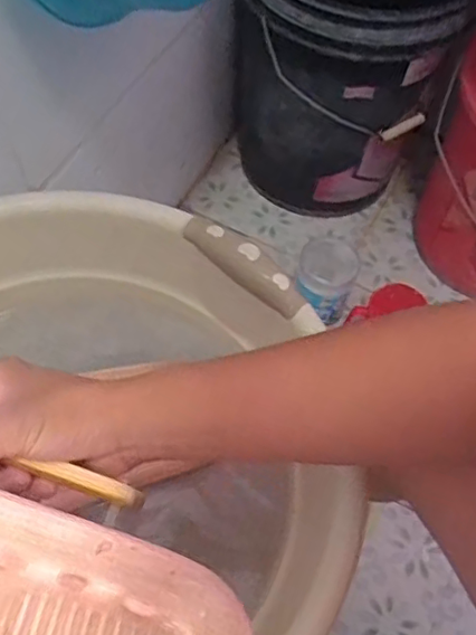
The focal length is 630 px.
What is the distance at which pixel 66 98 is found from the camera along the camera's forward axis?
85.7 cm

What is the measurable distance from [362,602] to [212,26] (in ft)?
2.561

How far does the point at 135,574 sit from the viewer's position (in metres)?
0.281

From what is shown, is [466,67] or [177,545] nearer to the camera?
[177,545]

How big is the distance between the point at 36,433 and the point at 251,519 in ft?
0.790

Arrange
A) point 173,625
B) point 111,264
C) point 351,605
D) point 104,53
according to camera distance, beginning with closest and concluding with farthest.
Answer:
point 173,625 → point 111,264 → point 351,605 → point 104,53

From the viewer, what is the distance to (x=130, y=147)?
0.936 m

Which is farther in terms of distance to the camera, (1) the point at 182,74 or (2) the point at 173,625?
(1) the point at 182,74

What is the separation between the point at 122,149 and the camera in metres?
0.933

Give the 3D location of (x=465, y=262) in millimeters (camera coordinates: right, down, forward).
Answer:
(348, -83, 988)

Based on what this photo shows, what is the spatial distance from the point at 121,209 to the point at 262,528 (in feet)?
0.915

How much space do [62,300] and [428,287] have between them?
26.62 inches

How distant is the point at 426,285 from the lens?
1.053m

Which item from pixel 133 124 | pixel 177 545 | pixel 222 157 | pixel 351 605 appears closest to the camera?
pixel 177 545

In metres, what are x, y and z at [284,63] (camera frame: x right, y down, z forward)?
(0.061, -0.341, 0.882)

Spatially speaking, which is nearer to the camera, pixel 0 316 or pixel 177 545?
pixel 177 545

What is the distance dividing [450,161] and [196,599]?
790 millimetres

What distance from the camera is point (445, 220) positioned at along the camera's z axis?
0.980m

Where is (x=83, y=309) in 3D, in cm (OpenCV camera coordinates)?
(-14.3, -0.7, 57.3)

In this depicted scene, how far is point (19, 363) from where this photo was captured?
13.43 inches

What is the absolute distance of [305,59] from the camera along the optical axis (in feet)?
2.813

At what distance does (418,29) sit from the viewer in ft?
2.612

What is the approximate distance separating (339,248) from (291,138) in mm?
199
